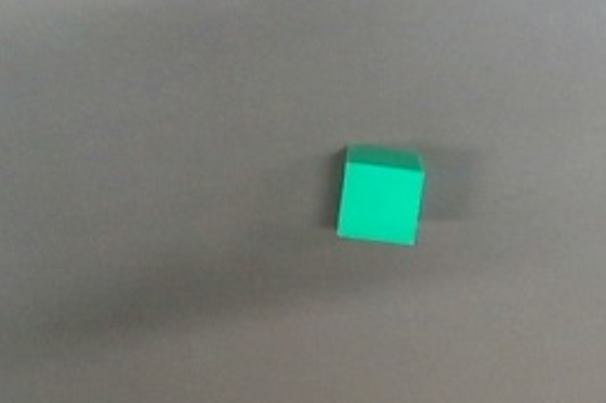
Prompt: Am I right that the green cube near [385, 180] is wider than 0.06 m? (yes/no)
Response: No

